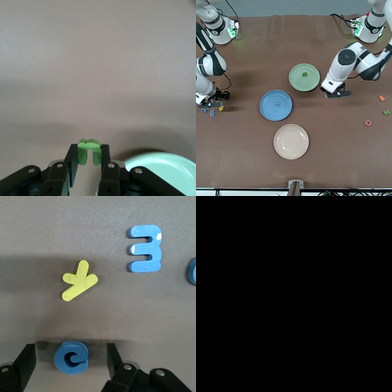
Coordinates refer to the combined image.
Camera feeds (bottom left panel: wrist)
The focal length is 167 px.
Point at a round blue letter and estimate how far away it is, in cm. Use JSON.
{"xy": [71, 357], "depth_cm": 15.0}
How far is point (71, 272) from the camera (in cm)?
14.1
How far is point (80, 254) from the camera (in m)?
0.138
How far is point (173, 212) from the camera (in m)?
0.130
